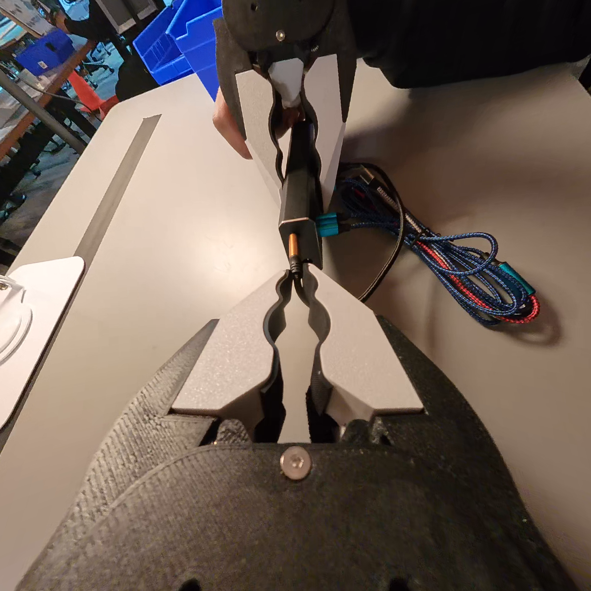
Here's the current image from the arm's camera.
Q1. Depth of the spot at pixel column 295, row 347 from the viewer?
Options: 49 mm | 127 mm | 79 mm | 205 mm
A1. 205 mm

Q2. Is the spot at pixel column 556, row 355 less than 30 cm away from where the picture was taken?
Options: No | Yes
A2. Yes

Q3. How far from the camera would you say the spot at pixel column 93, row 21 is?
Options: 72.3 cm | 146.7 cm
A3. 146.7 cm

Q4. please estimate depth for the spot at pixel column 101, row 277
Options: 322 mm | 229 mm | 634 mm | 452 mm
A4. 322 mm

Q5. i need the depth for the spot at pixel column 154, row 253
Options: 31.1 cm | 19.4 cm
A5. 31.1 cm

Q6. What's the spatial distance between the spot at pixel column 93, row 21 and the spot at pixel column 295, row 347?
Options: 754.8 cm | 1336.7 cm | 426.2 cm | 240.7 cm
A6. 240.7 cm

